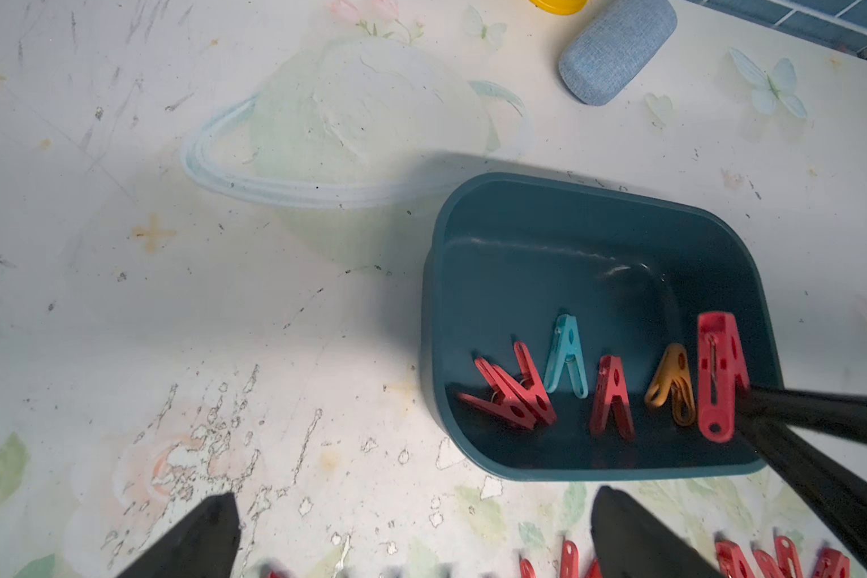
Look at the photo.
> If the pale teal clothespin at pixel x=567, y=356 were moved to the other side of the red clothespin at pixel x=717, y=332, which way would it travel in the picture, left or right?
Right.
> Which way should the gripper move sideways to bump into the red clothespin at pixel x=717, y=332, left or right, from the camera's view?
Right.
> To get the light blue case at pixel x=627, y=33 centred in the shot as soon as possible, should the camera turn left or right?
Right.
